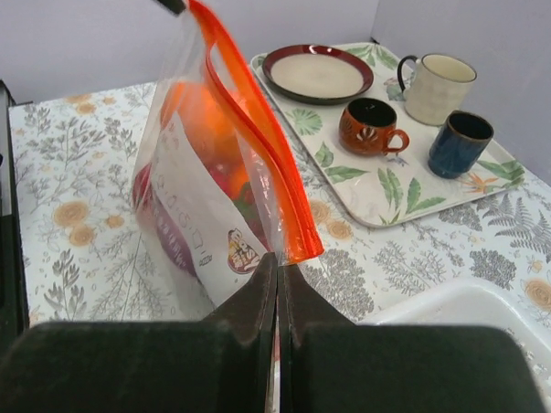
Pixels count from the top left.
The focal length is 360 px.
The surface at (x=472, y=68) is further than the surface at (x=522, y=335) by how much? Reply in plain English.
The front-to-back separation from the surface at (x=522, y=335) back to the surface at (x=472, y=68) is 29.7 cm.
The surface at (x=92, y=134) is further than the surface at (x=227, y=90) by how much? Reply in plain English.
The front-to-back separation from the surface at (x=227, y=90) back to the surface at (x=92, y=134) is 35.6 cm.
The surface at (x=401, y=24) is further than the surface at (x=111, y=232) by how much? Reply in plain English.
The front-to-back separation from the surface at (x=111, y=232) back to the surface at (x=401, y=24) is 31.5 cm.
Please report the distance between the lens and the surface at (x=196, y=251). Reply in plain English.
The distance between the lens and the surface at (x=196, y=251) is 18.6 cm.
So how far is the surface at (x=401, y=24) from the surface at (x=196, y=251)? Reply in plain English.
Taking depth into account, the surface at (x=401, y=24) and the surface at (x=196, y=251) are 74.7 cm apart.
